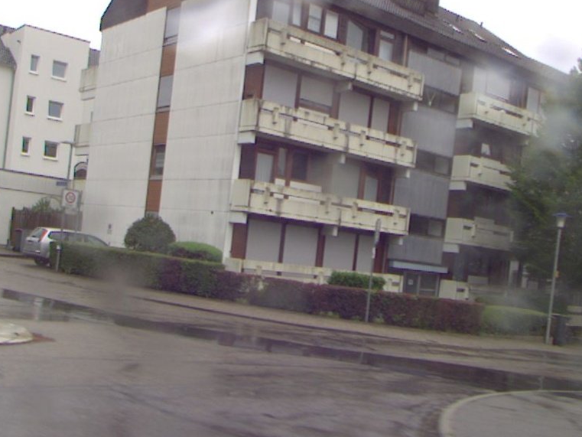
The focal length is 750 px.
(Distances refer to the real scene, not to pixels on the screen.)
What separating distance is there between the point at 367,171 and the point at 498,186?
25.2 feet

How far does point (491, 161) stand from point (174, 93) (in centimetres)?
1563

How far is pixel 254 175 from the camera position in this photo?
1083 inches

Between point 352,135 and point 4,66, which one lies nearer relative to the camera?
point 352,135

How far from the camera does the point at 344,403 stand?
337 inches

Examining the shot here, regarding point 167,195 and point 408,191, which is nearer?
point 167,195

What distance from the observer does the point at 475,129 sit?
117 ft

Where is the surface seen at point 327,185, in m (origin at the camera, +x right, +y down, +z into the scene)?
(1.41, -1.21, 29.91)

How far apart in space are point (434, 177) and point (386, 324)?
43.2 feet

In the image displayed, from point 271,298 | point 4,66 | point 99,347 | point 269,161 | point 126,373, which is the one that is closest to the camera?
point 126,373

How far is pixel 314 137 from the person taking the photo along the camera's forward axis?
28086 mm

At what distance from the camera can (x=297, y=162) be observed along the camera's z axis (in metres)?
31.2

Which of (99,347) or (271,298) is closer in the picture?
(99,347)

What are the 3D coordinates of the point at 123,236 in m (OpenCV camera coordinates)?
(-7.38, 0.79, 32.75)

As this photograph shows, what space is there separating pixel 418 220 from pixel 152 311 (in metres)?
21.1

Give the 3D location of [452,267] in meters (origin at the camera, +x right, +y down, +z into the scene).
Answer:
(7.39, 2.18, 35.04)

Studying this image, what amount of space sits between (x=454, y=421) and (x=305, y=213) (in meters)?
20.2

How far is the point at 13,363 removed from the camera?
328 inches

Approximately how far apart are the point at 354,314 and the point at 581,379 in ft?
23.9

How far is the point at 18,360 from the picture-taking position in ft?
26.5

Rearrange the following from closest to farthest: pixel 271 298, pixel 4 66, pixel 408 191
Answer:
pixel 271 298 → pixel 408 191 → pixel 4 66

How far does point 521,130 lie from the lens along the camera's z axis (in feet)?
120

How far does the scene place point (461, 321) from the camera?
2291 cm
